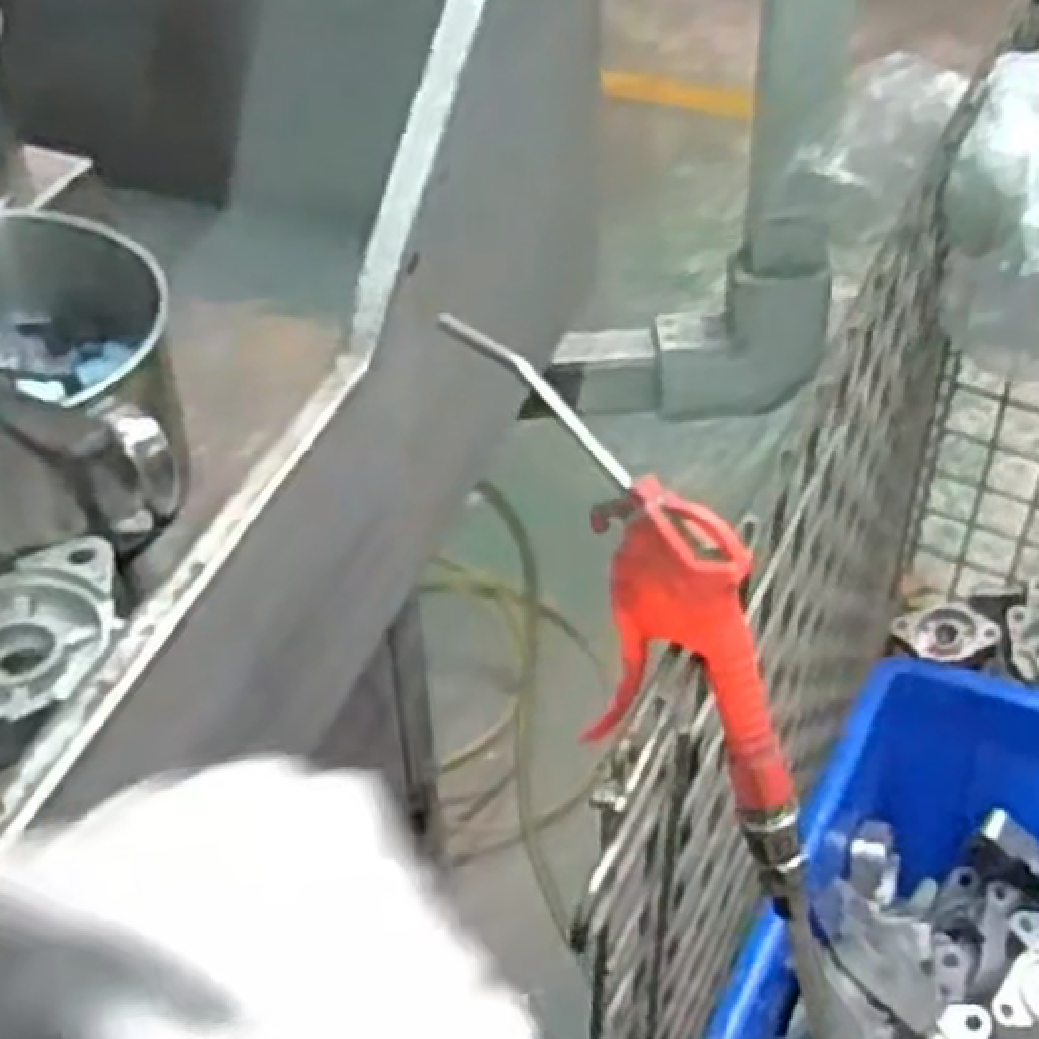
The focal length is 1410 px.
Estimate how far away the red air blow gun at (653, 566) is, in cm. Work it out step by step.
Edge pixels: (439, 317), (786, 878)
Physical size ≈ 24.0 cm
Size in pixels = sqrt((786 - 439)^2 + (878 - 317)^2) = 660 px
Distance = focal length * physical size / size in pixels = 1410 * 24.0 / 660 = 51.3 cm
